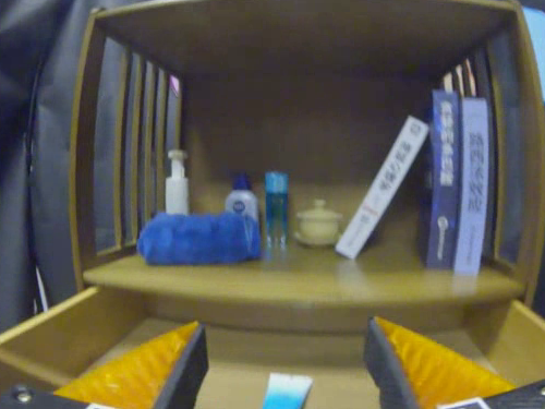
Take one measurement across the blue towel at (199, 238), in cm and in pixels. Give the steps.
True size ≈ 16.4 cm
Endpoints: (138, 238), (259, 238)
Apparent size = 259 - 138 = 121 px
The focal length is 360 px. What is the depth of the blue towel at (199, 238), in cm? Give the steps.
Distance = focal length · true size / apparent size = 360 · 16.4 / 121 = 48.8 cm
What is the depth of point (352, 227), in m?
0.517
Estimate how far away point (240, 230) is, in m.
0.480
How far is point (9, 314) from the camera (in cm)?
55.1
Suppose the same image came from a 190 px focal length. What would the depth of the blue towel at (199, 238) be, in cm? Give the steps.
Distance = focal length · true size / apparent size = 190 · 16.4 / 121 = 25.8 cm
